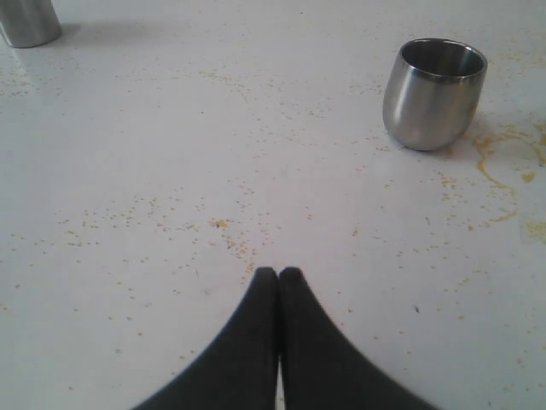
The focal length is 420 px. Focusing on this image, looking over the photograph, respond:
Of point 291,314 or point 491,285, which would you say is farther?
point 491,285

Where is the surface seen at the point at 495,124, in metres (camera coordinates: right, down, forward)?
(0.211, -0.058, 0.401)

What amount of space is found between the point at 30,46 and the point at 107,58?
0.105m

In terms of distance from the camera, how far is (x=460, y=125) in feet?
1.139

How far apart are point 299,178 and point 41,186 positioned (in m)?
0.205

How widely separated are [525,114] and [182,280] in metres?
0.361

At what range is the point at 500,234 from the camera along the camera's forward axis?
29.5cm

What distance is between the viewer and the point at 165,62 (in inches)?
19.77

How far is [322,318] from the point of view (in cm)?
8.9

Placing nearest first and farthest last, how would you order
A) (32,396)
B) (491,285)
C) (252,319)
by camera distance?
(252,319), (32,396), (491,285)

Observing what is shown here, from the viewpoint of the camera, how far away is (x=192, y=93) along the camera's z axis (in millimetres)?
447

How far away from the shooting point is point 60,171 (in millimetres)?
349

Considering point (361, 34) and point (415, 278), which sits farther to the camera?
point (361, 34)

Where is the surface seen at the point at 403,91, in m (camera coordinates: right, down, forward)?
(0.108, -0.076, 0.343)

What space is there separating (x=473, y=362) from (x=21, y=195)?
1.073 ft

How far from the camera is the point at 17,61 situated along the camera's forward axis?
50.2cm

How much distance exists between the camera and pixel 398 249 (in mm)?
284

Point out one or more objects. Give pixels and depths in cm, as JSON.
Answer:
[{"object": "desk", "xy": [154, 154], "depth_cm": 36.6}, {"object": "steel cup", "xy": [432, 93], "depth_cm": 32.6}]
